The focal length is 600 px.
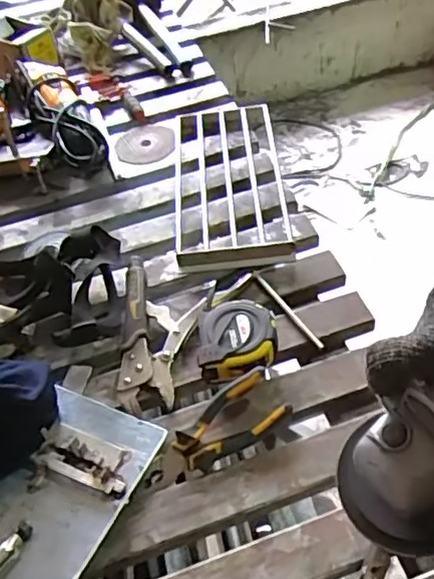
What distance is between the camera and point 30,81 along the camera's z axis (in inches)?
38.33

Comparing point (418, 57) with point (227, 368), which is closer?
point (227, 368)

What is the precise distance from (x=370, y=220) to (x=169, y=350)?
147.9 cm

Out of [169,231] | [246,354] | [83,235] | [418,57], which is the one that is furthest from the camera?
[418,57]

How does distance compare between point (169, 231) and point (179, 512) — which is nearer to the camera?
point (179, 512)

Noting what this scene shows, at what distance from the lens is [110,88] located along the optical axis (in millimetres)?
1032

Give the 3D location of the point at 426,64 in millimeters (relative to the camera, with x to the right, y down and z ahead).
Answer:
(896, -963, 2499)

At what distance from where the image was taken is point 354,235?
6.526 feet

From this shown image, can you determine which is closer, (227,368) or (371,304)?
(227,368)

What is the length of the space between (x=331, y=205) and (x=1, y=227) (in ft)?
4.569

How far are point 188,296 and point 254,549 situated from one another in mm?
307

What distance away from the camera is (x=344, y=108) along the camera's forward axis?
93.25 inches

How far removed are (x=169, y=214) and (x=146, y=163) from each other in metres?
0.129

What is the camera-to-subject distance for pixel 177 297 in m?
0.738

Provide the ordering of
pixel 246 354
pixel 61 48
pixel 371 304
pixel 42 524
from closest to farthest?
pixel 42 524, pixel 246 354, pixel 61 48, pixel 371 304

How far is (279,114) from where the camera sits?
2384mm

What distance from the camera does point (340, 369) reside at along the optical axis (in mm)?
635

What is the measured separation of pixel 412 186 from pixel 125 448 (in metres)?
1.746

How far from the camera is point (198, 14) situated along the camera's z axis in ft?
7.828

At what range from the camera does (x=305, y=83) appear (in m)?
2.468

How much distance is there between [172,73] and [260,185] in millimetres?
355

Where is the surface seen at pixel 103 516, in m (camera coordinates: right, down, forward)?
(-0.103, 0.206, 0.548)

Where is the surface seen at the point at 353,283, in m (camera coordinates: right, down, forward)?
(0.460, -0.019, 1.989)
